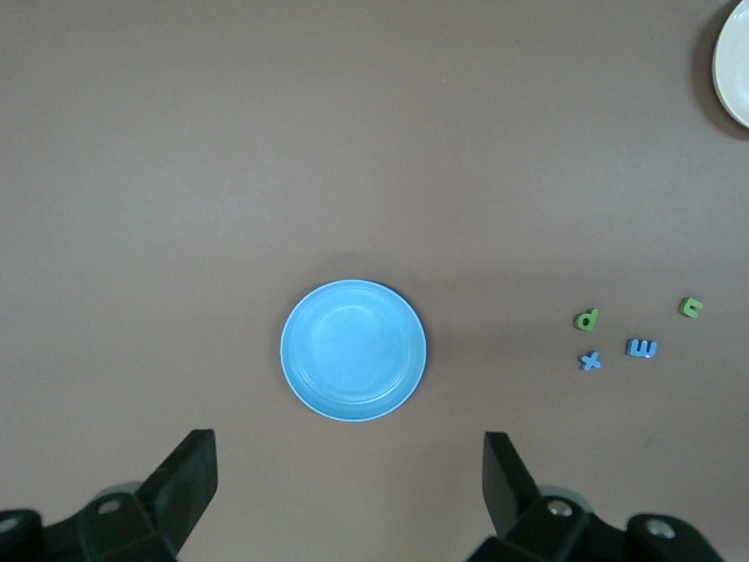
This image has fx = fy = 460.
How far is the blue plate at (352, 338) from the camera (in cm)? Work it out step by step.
Real size ≈ 19.9 cm
Opposite edges: (280, 350), (425, 350)
Size in the image = 425 - 280 = 145 px
Depth = focal length · real size / size in the image = 460 · 19.9 / 145 = 63.1 cm
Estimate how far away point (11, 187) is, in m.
0.610
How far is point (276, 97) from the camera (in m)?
0.603
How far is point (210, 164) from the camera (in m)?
0.612
